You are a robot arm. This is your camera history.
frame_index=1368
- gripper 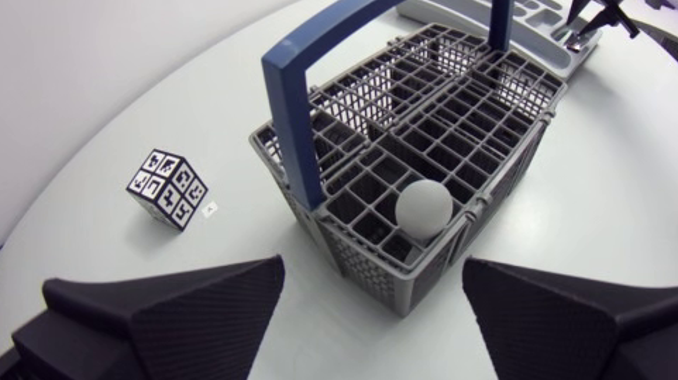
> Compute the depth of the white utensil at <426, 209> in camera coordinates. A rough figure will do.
14cm
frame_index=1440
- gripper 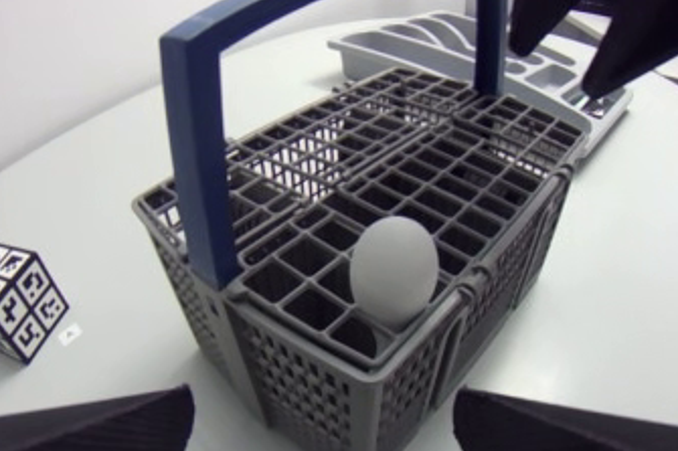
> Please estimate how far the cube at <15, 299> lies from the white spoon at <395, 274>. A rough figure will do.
27cm
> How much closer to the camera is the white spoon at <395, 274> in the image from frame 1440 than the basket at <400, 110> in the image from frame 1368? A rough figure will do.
8cm
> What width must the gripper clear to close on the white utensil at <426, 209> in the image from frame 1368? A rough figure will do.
3cm
